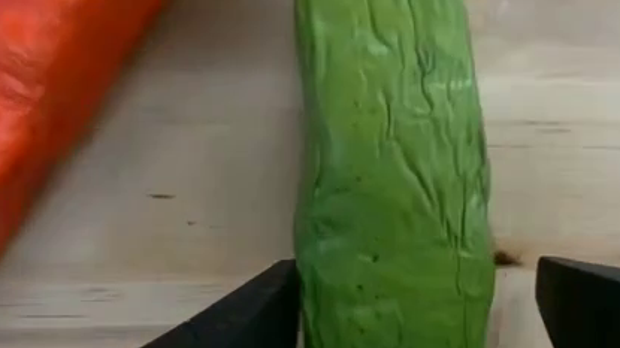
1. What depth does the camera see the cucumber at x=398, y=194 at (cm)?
8 cm
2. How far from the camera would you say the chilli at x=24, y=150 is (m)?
0.10 m
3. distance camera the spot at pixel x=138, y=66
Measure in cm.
11 cm
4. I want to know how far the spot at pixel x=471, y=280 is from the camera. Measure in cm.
9 cm
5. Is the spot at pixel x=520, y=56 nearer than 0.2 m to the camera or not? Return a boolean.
true
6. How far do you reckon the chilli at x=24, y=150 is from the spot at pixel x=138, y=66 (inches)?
1 in
